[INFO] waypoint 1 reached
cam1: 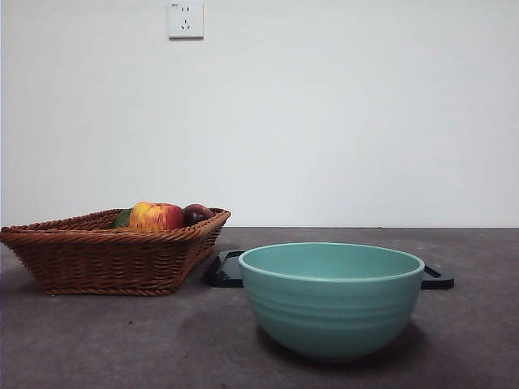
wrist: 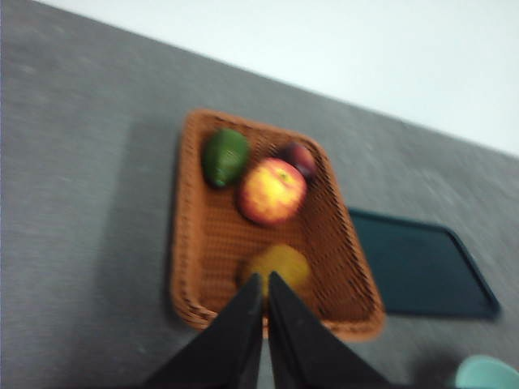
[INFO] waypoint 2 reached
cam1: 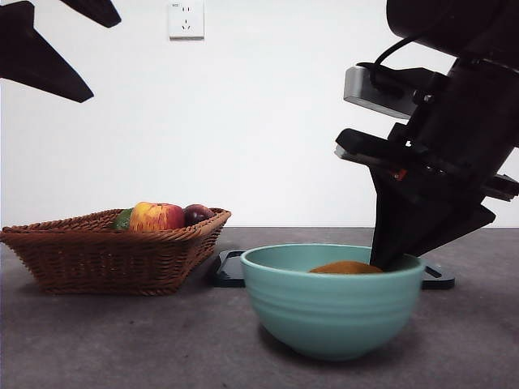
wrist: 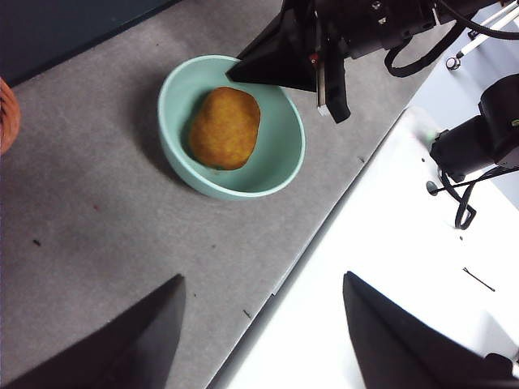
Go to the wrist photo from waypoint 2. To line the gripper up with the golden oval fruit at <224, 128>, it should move 3.2 cm to the left and 2.0 cm up.
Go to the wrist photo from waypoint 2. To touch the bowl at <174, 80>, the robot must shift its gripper 6.8 cm to the left, 5.5 cm up and 17.9 cm forward.
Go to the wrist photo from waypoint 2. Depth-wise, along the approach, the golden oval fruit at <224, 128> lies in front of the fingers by 17.9 cm.
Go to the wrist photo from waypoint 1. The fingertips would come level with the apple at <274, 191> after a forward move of 26.1 cm.
